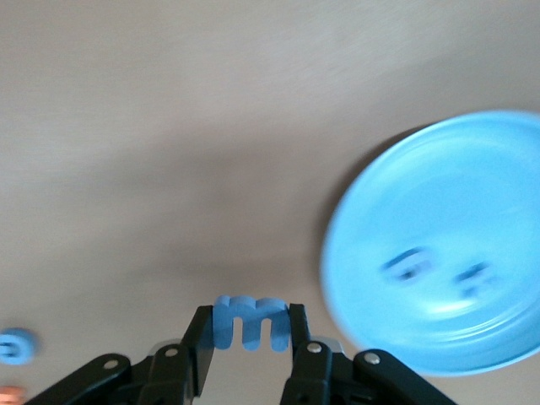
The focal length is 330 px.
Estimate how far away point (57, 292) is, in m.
0.265
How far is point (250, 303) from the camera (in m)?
0.147
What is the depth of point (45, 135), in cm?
22.9
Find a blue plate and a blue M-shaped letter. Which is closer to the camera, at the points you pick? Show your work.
Blue plate: pixel (440, 271), depth ~ 25.1 cm
Blue M-shaped letter: pixel (249, 318), depth ~ 14.7 cm
Comparison: 14.7 < 25.1
Closer to the camera: blue M-shaped letter
